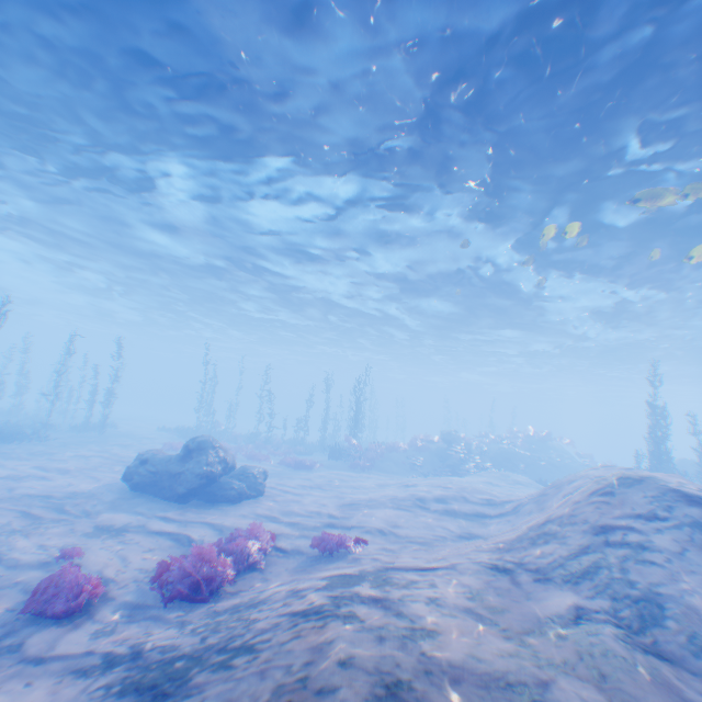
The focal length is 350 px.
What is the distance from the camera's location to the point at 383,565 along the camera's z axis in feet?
21.1

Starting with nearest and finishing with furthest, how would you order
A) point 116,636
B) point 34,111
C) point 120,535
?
point 116,636 → point 120,535 → point 34,111

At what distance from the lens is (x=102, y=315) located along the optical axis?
46281 mm

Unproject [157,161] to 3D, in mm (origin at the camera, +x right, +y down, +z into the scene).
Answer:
(-7726, -7551, 14008)

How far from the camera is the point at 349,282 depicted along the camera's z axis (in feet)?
79.8

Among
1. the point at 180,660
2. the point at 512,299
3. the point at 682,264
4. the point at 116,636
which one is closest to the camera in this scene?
the point at 180,660

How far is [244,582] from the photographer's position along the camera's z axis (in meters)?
7.11

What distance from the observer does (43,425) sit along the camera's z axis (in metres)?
23.5

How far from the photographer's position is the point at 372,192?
14.3 meters

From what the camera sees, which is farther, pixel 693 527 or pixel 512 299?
pixel 512 299

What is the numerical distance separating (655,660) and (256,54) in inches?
528

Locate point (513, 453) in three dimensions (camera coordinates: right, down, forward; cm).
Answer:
(1310, 825, 2822)

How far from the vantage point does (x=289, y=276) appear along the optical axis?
80.9 ft

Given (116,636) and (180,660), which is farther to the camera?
(116,636)

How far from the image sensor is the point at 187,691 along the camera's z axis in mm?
3180

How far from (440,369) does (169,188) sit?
157 feet

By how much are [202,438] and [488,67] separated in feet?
50.1

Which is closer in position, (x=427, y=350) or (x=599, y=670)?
(x=599, y=670)

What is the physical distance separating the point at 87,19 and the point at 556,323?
1185 inches

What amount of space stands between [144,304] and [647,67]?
4140 cm

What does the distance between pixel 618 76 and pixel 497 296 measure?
15.7m

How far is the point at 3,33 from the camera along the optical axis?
9.48 meters

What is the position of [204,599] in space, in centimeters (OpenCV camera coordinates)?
(-260, 440, 622)
